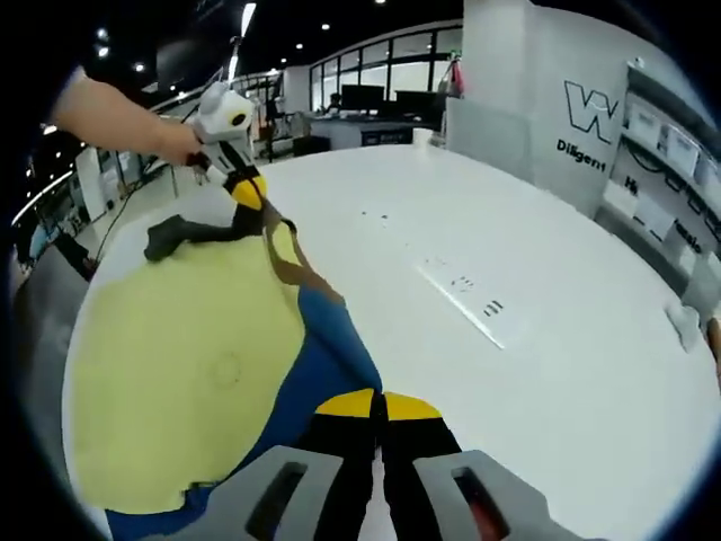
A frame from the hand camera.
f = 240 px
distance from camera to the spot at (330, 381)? Approximately 14.4 centimetres.
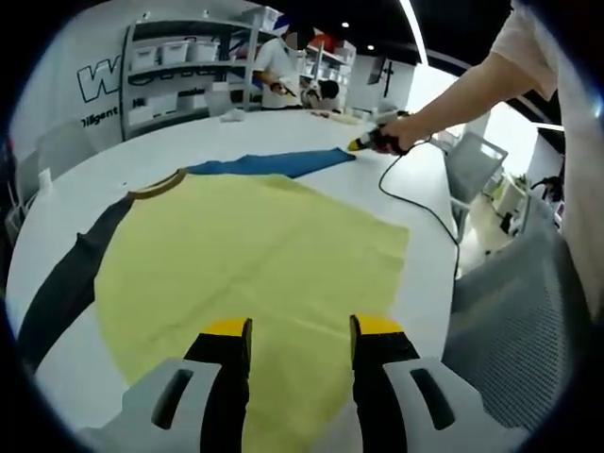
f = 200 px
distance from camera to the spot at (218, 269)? Approximately 18.9 centimetres.
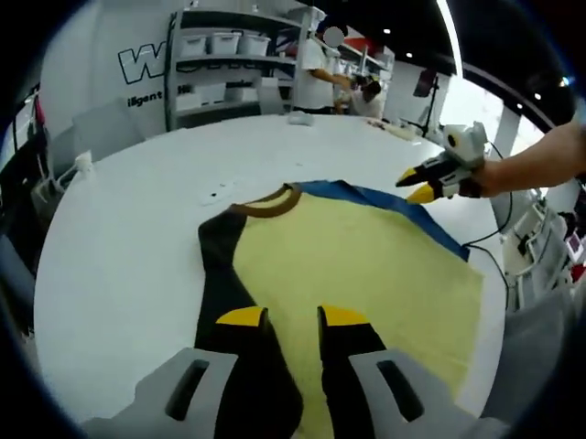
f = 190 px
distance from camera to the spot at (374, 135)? Approximately 93.7 centimetres.
